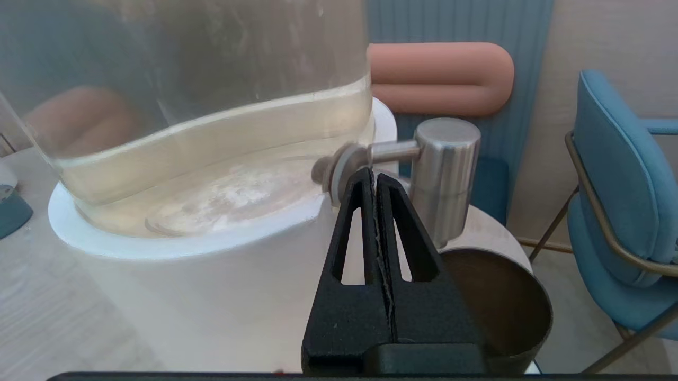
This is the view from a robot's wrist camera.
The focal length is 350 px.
[request] Which is further into the scene, the tap at pixel x=444, y=179 or the blue chair at pixel x=619, y=212?
a. the blue chair
b. the tap
[reply] a.
[request] Which is further into the scene, the point at x=28, y=234 or the cup at pixel x=503, y=307?
a. the point at x=28, y=234
b. the cup at pixel x=503, y=307
[reply] a.
[request] Which is further into the scene, the point at x=505, y=183 or the point at x=54, y=262?
a. the point at x=54, y=262
b. the point at x=505, y=183
[reply] b.
[request] Which is further into the scene, the point at x=429, y=95 or the point at x=598, y=81?
a. the point at x=598, y=81
b. the point at x=429, y=95
[reply] b.
[request] Which is further into the scene, the point at x=497, y=75 or the point at x=491, y=257?
a. the point at x=497, y=75
b. the point at x=491, y=257
[reply] a.
[request] The cup at pixel x=503, y=307 to the tap at pixel x=444, y=179, how far?
a. 7 centimeters
b. 13 centimeters
[reply] b.
[request] How far do you reckon the point at x=505, y=183 is from the blue chair at pixel x=619, y=212?
a. 67 centimeters
b. 45 centimeters
[reply] b.
[request] Please determine how far apart the point at x=429, y=95 and the point at x=497, y=75 are.
a. 19 centimeters
b. 9 centimeters
[reply] a.
